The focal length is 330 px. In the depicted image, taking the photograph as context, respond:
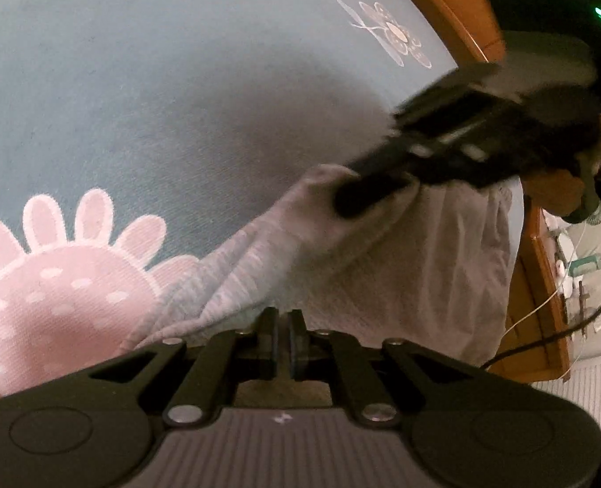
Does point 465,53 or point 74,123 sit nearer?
point 74,123

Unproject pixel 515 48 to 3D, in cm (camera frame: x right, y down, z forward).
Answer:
(11.5, -10.2, 12.4)

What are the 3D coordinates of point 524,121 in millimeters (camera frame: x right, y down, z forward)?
(81, -44, 94)

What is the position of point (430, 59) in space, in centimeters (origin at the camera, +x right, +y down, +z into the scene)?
(23.6, -32.6, 49.2)

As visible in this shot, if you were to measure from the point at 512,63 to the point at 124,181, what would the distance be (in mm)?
195

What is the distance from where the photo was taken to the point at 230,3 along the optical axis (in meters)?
0.21

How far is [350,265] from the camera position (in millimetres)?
184

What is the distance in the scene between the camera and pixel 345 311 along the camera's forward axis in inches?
6.93

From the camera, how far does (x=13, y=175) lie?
0.10m

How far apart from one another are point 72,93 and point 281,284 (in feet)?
0.45

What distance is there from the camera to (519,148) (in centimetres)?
9.1

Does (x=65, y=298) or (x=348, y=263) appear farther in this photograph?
(x=348, y=263)

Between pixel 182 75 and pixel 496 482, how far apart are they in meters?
0.21

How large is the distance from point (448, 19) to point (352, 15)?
1.462 ft

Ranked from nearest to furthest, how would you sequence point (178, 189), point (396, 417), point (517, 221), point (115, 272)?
point (396, 417)
point (115, 272)
point (178, 189)
point (517, 221)

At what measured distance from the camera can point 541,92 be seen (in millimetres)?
101

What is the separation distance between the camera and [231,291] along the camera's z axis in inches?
5.39

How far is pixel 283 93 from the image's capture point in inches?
8.20

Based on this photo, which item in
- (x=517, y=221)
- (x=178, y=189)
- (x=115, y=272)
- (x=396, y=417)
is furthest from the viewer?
(x=517, y=221)

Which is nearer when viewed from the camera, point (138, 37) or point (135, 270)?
point (135, 270)

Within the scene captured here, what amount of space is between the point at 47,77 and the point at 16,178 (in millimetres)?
57

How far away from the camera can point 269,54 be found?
0.21 m
